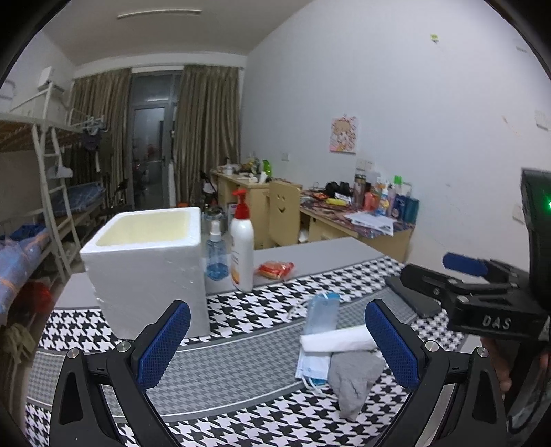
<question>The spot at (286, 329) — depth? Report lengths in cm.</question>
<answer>Its depth is about 32.7 cm.</answer>
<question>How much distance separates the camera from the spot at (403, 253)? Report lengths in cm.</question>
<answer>About 115.5 cm from the camera.</answer>
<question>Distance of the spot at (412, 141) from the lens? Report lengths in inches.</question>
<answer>Roughly 39.7 in from the viewpoint.</answer>
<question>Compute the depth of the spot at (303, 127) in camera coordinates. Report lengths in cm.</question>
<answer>193.2 cm or so.</answer>
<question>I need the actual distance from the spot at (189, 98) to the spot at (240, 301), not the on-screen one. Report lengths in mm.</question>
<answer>That's roughly 3811 mm.</answer>
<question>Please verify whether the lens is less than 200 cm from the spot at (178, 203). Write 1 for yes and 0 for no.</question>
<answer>0</answer>
